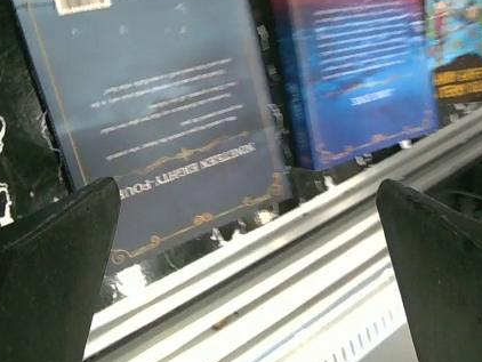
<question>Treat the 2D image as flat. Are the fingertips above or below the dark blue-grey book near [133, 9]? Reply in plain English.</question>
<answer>In the 2D image, the fingertips are below the dark blue-grey book near [133, 9].</answer>
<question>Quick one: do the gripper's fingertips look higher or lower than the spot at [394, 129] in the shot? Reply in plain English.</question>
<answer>The gripper's fingertips are lower in the shot.</answer>
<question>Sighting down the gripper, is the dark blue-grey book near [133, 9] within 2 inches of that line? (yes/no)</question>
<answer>no</answer>
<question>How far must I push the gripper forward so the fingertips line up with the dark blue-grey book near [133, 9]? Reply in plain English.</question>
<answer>The approach-axis offset between the TCP and the dark blue-grey book near [133, 9] is 6.1 inches.</answer>
